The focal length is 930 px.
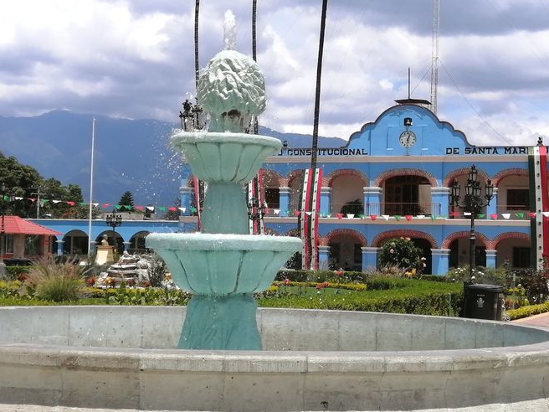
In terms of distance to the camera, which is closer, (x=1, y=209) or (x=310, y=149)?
(x=310, y=149)

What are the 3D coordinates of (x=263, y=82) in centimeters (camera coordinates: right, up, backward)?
(-11, 118, -892)

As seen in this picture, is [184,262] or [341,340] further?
[341,340]

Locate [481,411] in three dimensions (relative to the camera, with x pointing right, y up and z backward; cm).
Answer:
(132, -131, -591)

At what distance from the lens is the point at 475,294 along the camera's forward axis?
19.1 meters

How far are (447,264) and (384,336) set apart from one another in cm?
3852

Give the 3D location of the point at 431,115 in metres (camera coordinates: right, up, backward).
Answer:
(8.27, 4.78, -48.87)

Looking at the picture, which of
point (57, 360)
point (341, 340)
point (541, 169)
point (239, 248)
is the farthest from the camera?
point (541, 169)

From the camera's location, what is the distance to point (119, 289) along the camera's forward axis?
19384mm

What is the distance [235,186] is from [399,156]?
41057 mm

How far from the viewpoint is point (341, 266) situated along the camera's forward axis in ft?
166

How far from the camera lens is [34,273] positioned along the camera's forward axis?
19.7 m

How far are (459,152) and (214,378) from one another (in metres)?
44.1

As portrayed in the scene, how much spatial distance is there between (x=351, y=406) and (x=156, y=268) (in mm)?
21646

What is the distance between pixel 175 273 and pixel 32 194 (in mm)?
69056

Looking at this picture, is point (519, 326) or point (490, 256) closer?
point (519, 326)

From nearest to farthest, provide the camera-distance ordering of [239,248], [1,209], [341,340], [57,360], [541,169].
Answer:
1. [57,360]
2. [239,248]
3. [341,340]
4. [541,169]
5. [1,209]

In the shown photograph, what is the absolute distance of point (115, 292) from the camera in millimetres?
18364

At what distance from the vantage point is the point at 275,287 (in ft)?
84.9

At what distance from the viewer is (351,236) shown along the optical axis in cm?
5168

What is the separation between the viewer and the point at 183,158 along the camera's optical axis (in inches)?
340

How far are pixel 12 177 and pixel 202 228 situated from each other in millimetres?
67506

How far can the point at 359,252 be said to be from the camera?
52.5 metres
